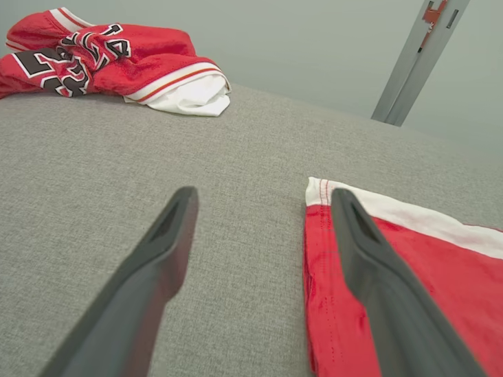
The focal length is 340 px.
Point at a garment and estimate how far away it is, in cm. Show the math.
Position in the image: (78, 58)
Opposite edges: (2, 57), (214, 64)
Span in the image = √((214 − 2)² + (64 − 57)²) = 212 px
Physical span ≈ 22.5 cm
Distance = focal length × physical span ÷ span in the image = 340 × 22.5 ÷ 212 = 36.1 cm
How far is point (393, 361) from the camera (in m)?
0.07
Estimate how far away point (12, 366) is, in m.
0.17
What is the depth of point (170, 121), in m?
0.35
